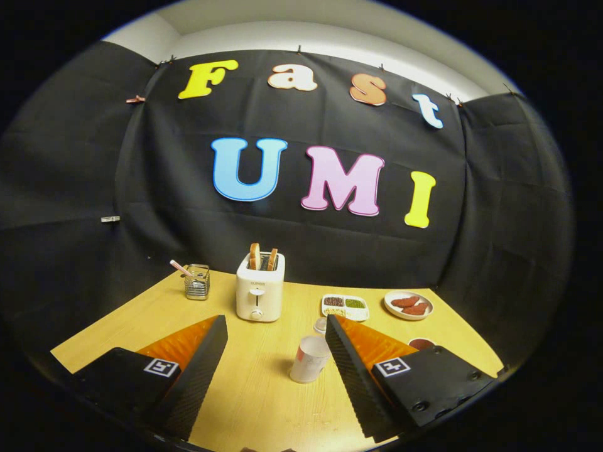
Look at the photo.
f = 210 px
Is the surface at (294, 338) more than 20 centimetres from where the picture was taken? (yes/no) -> yes
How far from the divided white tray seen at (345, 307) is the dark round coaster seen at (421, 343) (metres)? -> 0.293 metres
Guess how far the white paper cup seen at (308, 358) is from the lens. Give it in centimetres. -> 25.3 centimetres
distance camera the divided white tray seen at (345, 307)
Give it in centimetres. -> 58.0 centimetres
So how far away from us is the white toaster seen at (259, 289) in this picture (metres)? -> 0.452 metres
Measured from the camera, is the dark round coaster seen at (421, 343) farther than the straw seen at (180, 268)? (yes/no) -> no
